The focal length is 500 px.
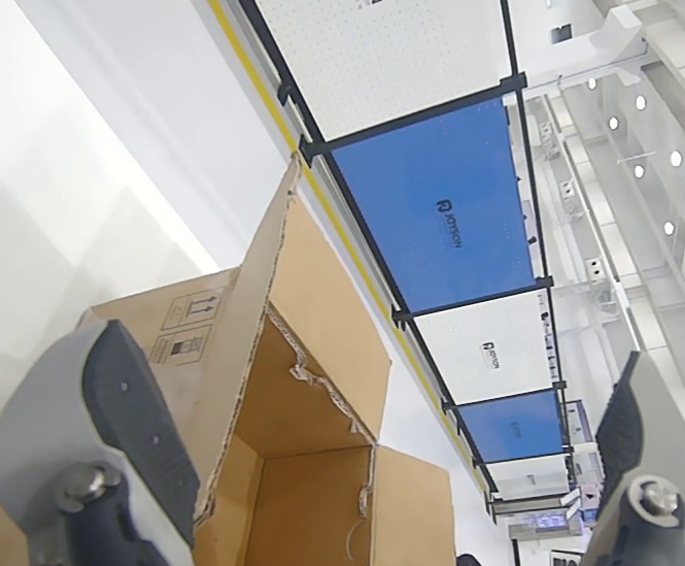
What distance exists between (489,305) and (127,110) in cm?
275.9

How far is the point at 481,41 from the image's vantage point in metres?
2.29

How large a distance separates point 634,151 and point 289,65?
631.5 centimetres

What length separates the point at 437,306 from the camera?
3.61 m

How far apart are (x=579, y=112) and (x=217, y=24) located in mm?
6716

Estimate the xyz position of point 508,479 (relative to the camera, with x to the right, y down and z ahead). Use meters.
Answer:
(1.973, 2.343, 5.523)

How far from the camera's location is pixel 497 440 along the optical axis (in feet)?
15.79

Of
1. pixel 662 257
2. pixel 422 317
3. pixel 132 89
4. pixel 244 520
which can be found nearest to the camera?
pixel 244 520

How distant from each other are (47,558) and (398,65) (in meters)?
2.56

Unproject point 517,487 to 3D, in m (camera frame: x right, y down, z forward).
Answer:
(2.139, 2.494, 5.650)

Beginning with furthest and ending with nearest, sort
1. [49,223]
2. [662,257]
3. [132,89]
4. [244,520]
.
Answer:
1. [662,257]
2. [132,89]
3. [244,520]
4. [49,223]

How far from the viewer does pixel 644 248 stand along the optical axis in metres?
6.54

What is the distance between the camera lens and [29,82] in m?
0.46

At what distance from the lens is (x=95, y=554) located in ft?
0.24

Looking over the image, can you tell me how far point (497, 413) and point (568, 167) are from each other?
4.07 meters

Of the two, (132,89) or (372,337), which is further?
(132,89)

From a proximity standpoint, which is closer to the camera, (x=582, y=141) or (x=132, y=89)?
(x=132, y=89)

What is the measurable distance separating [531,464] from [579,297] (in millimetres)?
2282

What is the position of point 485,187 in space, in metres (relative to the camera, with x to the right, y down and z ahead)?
(0.827, -0.550, 2.846)

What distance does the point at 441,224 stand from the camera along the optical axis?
3.06 metres

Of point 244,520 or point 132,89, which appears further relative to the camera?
point 132,89

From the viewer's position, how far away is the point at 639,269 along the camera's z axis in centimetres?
646.8

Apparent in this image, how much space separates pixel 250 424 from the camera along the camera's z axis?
0.56m
